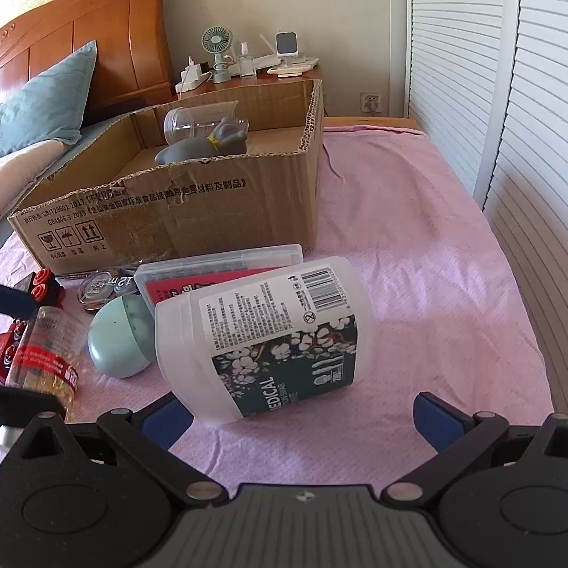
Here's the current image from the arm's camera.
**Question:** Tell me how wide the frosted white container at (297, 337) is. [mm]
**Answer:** 83 millimeters.

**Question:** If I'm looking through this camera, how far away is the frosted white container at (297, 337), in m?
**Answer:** 0.124 meters.

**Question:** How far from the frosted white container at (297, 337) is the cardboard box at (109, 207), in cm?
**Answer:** 16.9 centimeters.

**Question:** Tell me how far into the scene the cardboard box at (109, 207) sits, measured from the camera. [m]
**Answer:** 0.195 meters.

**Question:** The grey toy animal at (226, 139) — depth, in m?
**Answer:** 0.254 meters.

